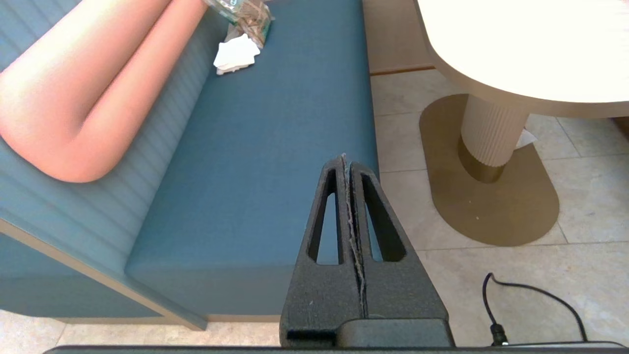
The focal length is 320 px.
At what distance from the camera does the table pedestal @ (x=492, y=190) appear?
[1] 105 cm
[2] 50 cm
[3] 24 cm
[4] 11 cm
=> 1
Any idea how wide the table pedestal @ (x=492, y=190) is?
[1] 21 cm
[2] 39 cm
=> 2
